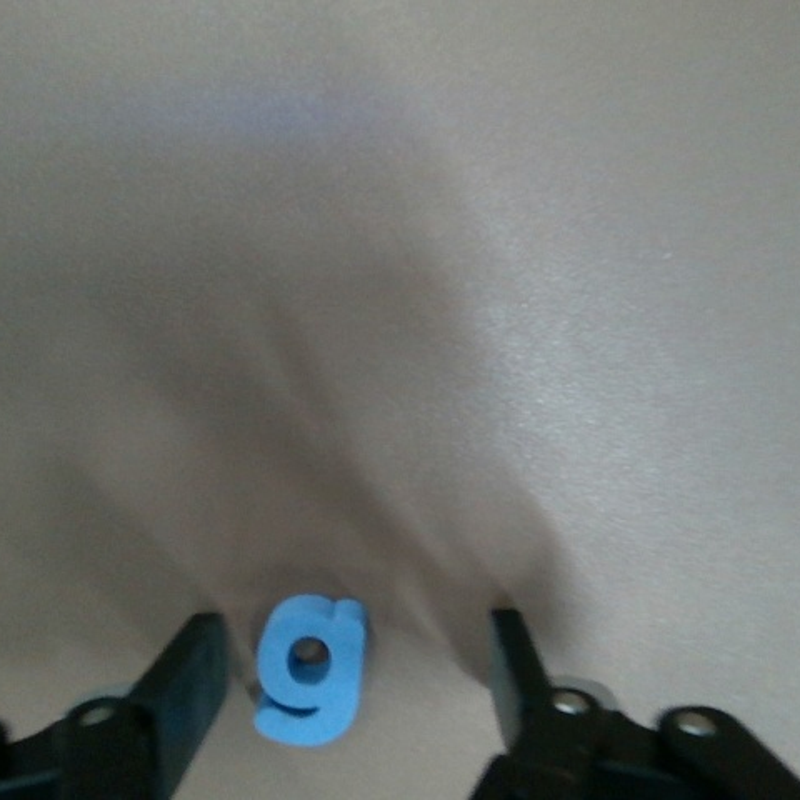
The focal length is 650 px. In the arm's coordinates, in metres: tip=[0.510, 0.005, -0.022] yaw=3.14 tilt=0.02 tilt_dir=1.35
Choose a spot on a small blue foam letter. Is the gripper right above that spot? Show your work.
Small blue foam letter: pixel (312, 649)
Going straight down, the gripper lands at: (356, 637)
Offset right in the image ≈ -0.009 m
Offset up in the image ≈ 0.005 m
Image right, in the arm's axes = (cos(yaw), sin(yaw)) = (cos(3.14), sin(3.14)) = (-1.000, 0.002)
Image up, in the arm's axes = (-sin(yaw), cos(yaw)) = (-0.002, -1.000)
Move = offset right * image right + offset up * image up = -0.009 * (-1.000, 0.002) + 0.005 * (-0.002, -1.000) = (0.009, -0.005) m
New position = tip + move = (0.510, 0.005) + (0.009, -0.005) = (0.519, 0.000) m
Length of the move = sqrt(0.009^2 + (-0.005)^2) = 0.010 m
Lined up (within 0.02 m)? 0.010 < 0.02, so yes
